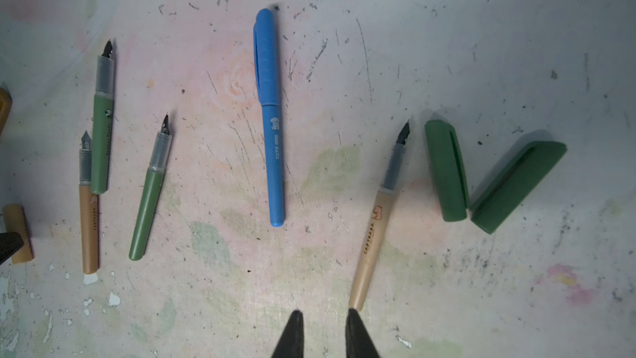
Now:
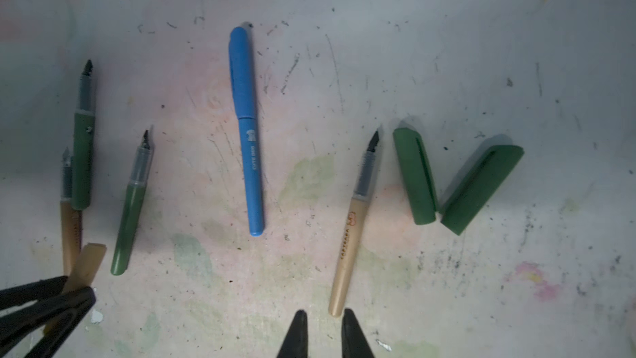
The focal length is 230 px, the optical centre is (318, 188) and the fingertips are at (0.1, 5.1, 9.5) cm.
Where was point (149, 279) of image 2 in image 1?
[166, 266]
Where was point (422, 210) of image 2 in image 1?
[452, 207]
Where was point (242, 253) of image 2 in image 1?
[261, 243]
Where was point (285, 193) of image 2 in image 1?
[308, 184]
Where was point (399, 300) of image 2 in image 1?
[422, 297]
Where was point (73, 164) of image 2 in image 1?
[92, 148]
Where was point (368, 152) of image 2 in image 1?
[397, 145]
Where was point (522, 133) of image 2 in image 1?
[564, 129]
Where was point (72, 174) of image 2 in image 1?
[91, 158]
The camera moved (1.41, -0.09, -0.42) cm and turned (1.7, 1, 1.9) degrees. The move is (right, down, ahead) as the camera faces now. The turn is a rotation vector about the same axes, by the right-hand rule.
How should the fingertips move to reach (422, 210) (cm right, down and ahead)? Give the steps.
Match in image 1: (452, 207)
Lens distortion: small
With the camera's turn undone = (452, 207) rotated by (-1.7, -1, -1.9) degrees = (448, 209)
Shift in x = 448 - 422 = 26 px
Pixels from centre = 448 - 318 = 130 px
Depth = (focal length * move right - pixels from centre * move ahead) / shift = (230 * 1.41 - 130 * (-0.42)) / 26 = (324.3 - (-54.6)) / 26 = 378.9 / 26 = 14.6 cm
Right of the camera = (x - centre x) * depth / focal length = (422 - 318) * 14.6 / 230 = 6.6 cm
Down from the camera = (y - centre y) * depth / focal length = (210 - 188) * 14.6 / 230 = 1.4 cm
Offset = (right, down, depth) - fingertips = (6.6, 1.4, 14.6) - (0.1, 5.1, 9.5) = (6.5, -3.7, 5.1) cm
Between the fingers? no
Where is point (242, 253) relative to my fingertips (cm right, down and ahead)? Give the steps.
Match in image 1: (261, 243)
Lens distortion: small
With the camera's turn undone = (261, 243) rotated by (-1.7, -1, -1.9) degrees = (258, 252)
Shift in x = 258 - 242 = 16 px
Pixels from centre = 258 - 318 = -60 px
Depth = (focal length * move right - pixels from centre * move ahead) / shift = (230 * 1.41 - (-60) * (-0.42)) / 16 = (324.3 - 25.2) / 16 = 299.1 / 16 = 18.7 cm
Right of the camera: about -6.2 cm
Down from the camera: about 4.9 cm
Offset = (right, down, depth) - fingertips = (-6.2, 4.9, 18.7) - (0.1, 5.1, 9.5) = (-6.3, -0.2, 9.2) cm
Between the fingers? no
